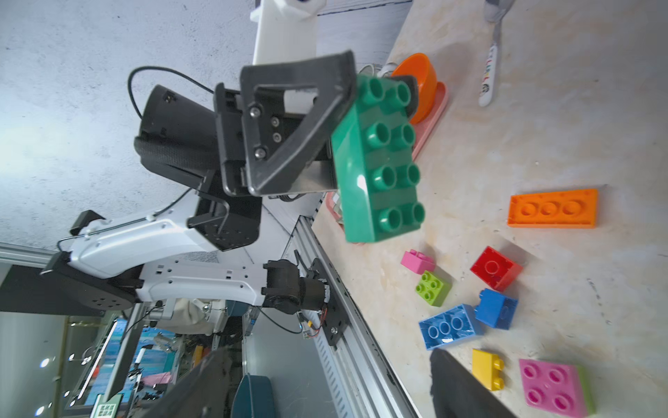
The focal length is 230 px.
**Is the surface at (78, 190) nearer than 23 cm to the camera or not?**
No.

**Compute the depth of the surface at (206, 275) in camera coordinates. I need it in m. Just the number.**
0.401

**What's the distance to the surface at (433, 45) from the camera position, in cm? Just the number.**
43.7

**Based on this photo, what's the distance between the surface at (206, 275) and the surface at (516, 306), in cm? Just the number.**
43.2

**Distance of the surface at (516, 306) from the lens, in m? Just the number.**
0.237

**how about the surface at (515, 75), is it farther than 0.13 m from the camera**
Yes.

